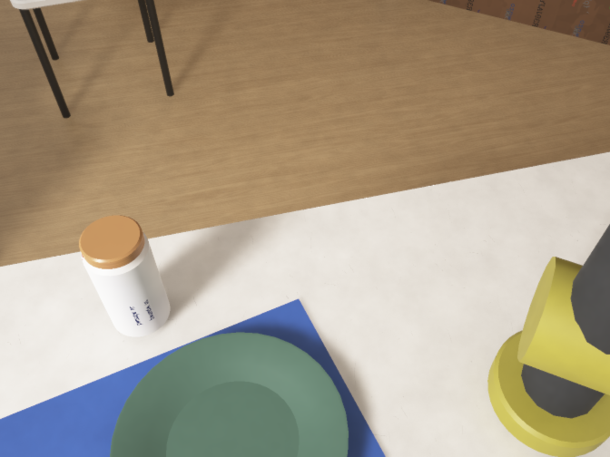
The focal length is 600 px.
Determine the distance from the spot at x=198, y=408 to the jar near x=125, y=275. I need it in millimeters. Just the number. 158
Determine the distance from the spot at x=259, y=56 to the spot at x=513, y=279. I need it in millimeters. Just the number. 1975
Determine the distance from the spot at x=272, y=151 to the spot at x=306, y=426. I need it in millimeters. Just the number. 1593
